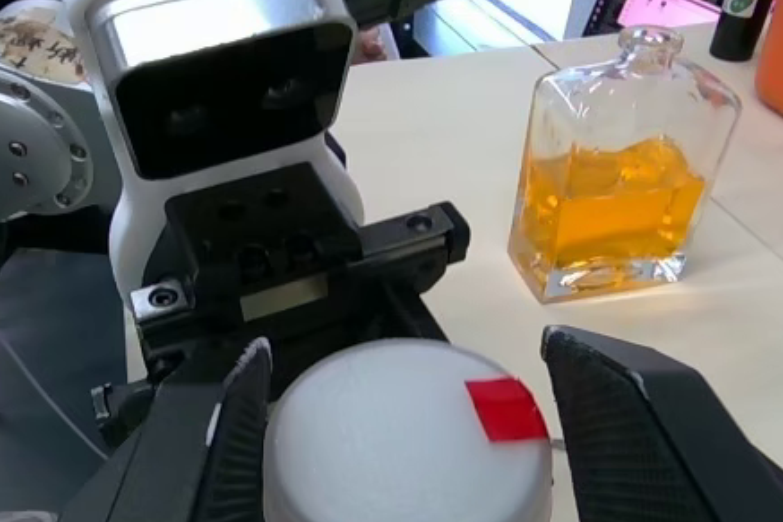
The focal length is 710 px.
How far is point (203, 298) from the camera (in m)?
0.14
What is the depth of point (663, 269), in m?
0.42
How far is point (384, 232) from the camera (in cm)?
15.1
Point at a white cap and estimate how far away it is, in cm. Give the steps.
Pixel: (407, 521)
Endpoints: (264, 495), (550, 495)
Apparent size = 550 - 264 = 286 px
Actual size ≈ 3.5 cm
Depth = focal length × actual size / apparent size = 710 × 3.5 / 286 = 8.7 cm
